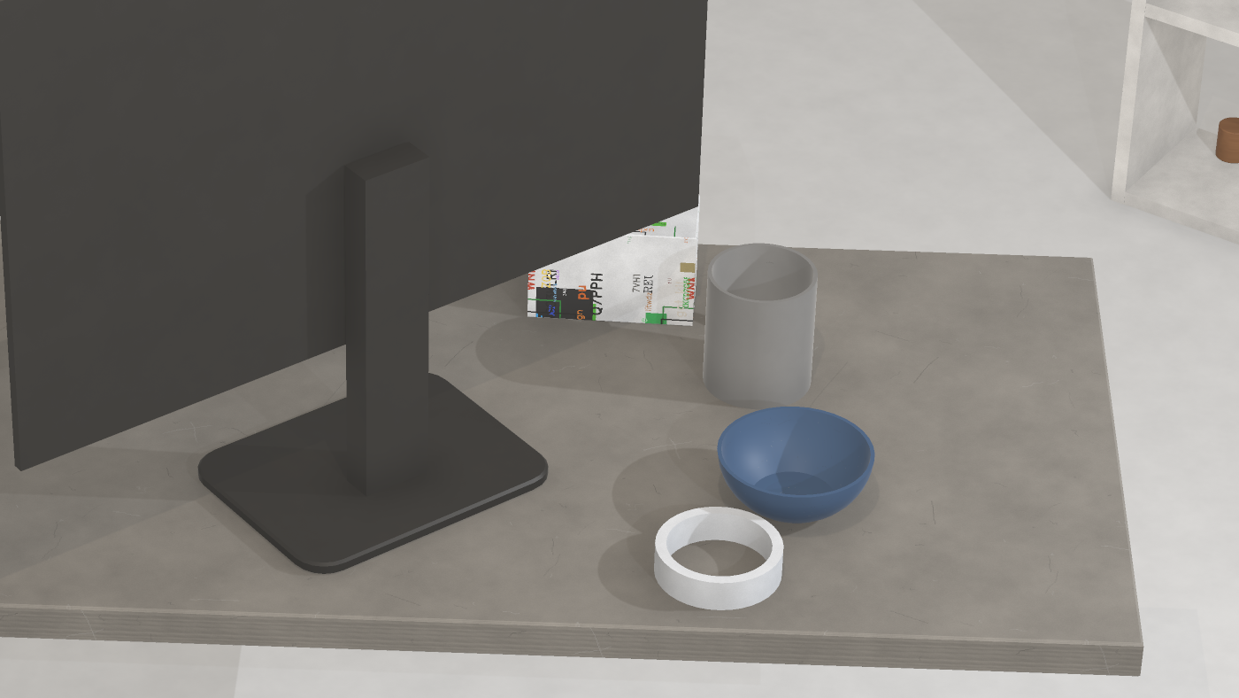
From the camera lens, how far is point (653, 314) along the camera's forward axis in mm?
3409

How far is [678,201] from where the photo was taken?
3300 mm

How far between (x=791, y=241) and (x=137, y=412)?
1.801 meters

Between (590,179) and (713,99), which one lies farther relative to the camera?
(713,99)

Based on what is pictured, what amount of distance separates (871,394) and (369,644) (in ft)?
1.546

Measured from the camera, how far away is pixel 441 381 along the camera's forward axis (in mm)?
3323

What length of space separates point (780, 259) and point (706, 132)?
1624 mm

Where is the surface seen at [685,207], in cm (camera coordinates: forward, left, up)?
(330.8, -5.0, 10.6)

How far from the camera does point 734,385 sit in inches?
130.50

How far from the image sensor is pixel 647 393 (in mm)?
3335

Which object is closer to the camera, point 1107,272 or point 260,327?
point 260,327

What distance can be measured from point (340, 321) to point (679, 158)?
0.309 metres

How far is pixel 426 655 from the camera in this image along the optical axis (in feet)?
13.593

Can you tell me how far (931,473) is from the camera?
10.691 feet

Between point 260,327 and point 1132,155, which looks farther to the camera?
point 1132,155

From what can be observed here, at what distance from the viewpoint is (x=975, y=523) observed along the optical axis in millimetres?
3207

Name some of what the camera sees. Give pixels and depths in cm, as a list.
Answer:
- mug (759, 326): 328.0 cm
- bowl (795, 462): 324.9 cm

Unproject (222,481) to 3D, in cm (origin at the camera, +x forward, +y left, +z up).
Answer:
(320.7, 29.0, -9.7)
